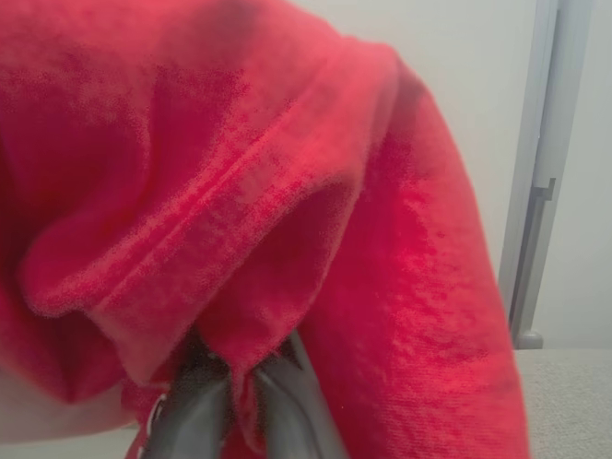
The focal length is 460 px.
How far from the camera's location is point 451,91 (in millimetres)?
680

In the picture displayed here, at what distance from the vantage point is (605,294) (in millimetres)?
788

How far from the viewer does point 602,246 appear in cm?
76.3

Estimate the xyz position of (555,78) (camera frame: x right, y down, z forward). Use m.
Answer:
(0.347, -0.213, 0.689)

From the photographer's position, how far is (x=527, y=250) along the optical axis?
75.8 centimetres

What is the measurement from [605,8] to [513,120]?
7.09 inches

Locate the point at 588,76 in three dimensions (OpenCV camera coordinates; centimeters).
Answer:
(39.0, -21.5, 68.7)

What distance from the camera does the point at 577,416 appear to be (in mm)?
398

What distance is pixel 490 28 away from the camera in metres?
0.658

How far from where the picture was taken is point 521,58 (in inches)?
26.57

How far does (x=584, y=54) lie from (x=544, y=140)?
124 millimetres

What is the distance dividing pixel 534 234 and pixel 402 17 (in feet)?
1.255

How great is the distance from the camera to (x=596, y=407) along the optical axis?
407 millimetres

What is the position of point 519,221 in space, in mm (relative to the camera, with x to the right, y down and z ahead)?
(320, -12, 745)

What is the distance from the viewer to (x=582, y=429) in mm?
383
